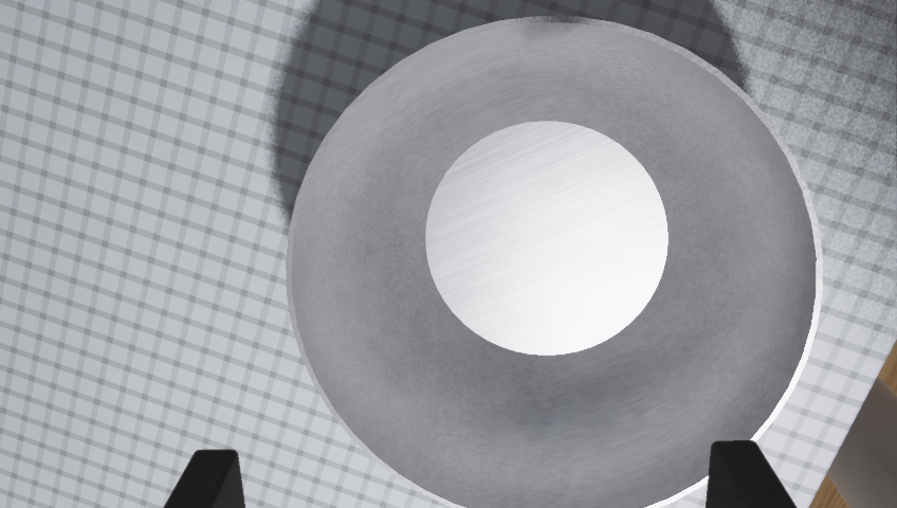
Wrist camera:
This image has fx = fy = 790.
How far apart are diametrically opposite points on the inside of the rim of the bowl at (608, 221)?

roughly 18cm

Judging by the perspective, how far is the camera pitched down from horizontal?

roughly 74 deg

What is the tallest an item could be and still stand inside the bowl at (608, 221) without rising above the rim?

roughly 7cm

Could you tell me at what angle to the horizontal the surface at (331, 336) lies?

roughly 77 deg

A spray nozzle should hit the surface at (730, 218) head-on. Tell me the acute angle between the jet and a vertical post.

roughly 52 deg

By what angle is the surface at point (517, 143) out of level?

roughly 0 deg

